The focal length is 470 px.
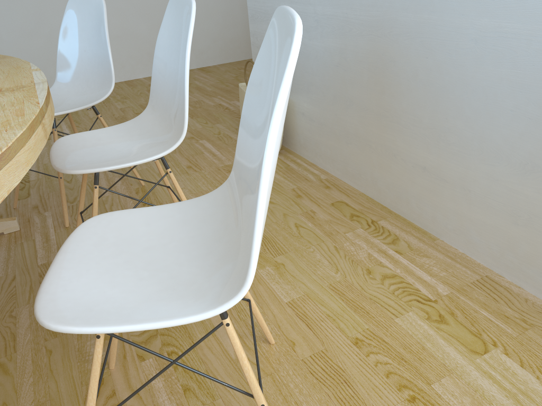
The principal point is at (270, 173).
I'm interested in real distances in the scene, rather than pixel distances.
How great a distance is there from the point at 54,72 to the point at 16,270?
10.1 feet

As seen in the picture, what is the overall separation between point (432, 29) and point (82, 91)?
159 centimetres

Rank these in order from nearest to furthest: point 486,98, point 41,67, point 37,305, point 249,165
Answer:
point 37,305 → point 249,165 → point 486,98 → point 41,67

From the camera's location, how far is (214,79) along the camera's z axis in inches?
172

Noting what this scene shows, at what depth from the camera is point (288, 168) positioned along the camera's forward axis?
2381mm

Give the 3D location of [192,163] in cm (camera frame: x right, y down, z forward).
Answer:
(-43, -6, 255)

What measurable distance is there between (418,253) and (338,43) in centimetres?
91

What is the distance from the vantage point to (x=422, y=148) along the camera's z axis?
167cm

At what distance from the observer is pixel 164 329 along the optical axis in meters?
1.39

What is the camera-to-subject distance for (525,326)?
129cm

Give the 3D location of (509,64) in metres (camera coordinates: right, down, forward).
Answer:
(0.65, -0.30, 1.28)

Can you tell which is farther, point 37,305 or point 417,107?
point 417,107

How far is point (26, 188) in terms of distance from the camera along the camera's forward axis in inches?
95.3

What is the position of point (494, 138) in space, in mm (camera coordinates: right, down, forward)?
(658, -103, 1382)

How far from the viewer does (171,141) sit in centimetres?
147

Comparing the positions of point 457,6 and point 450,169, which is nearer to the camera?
point 457,6

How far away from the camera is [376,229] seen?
1797mm

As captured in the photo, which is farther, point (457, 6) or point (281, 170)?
point (281, 170)

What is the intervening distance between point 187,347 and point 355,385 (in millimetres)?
475

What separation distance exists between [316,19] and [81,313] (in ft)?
5.42

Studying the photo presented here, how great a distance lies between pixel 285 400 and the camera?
1134mm

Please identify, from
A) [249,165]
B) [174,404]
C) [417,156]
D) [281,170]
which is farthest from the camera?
[281,170]

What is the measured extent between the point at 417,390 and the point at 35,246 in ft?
5.01
